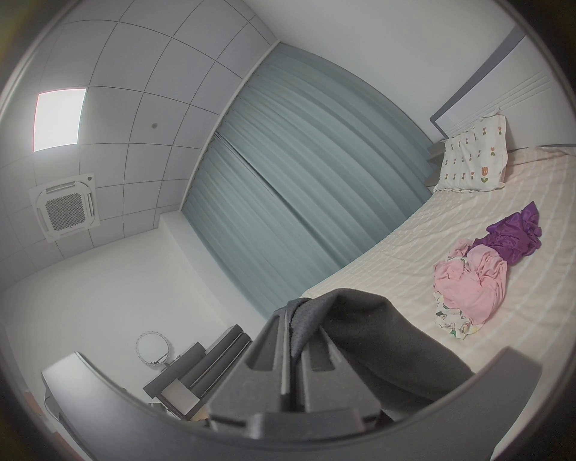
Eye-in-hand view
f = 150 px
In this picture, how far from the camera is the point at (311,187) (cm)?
Maybe 166.0cm.
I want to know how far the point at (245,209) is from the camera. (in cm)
I'd say 210.2cm.
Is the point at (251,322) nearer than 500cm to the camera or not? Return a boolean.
true
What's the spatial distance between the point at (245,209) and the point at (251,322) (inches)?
My estimate is 72.5in.
